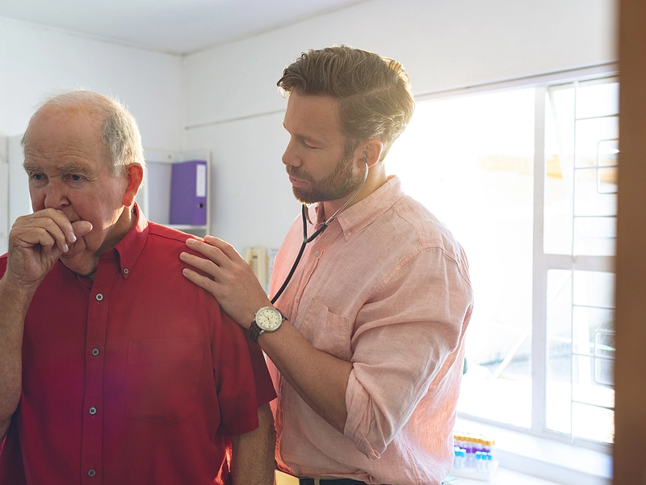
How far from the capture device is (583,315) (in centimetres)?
288

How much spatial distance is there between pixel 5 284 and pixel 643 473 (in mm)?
1145

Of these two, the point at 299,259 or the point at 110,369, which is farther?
the point at 299,259

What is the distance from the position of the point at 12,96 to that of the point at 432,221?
11.0ft

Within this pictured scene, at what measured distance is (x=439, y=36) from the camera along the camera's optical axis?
305 cm

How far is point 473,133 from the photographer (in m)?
4.47

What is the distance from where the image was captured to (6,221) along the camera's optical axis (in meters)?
3.70

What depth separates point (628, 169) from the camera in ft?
1.10

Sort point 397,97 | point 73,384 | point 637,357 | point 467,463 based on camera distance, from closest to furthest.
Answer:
point 637,357 < point 73,384 < point 397,97 < point 467,463

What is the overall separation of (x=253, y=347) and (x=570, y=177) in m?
2.10

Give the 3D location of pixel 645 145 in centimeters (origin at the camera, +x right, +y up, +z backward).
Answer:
(18, 5, -33)

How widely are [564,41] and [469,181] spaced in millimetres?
2206

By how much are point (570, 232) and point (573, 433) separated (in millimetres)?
980

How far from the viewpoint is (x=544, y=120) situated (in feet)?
9.44

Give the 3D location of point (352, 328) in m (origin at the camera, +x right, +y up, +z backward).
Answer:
(0.07, -0.20, -1.37)

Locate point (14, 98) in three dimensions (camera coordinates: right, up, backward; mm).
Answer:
(-1990, 931, -3738)

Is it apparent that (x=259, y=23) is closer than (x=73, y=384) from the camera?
No

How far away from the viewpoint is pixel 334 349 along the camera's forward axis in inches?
54.2

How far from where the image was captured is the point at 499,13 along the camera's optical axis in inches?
110

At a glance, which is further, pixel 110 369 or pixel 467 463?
pixel 467 463

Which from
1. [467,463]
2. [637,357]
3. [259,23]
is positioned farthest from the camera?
[259,23]

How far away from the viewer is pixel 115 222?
1303 millimetres

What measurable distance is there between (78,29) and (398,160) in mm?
2349
